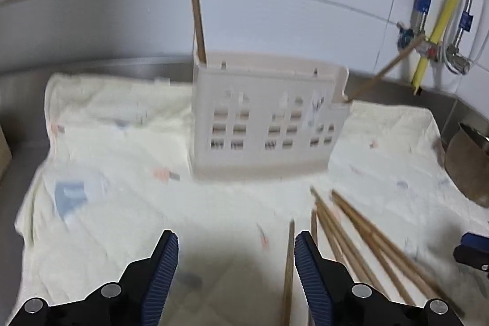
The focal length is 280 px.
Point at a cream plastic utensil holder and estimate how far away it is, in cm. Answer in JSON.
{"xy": [265, 122], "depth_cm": 29.4}
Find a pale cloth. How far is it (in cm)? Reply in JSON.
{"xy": [127, 201], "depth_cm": 28.5}
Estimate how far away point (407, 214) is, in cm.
32.9
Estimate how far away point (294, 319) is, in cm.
20.9
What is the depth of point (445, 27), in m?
0.381
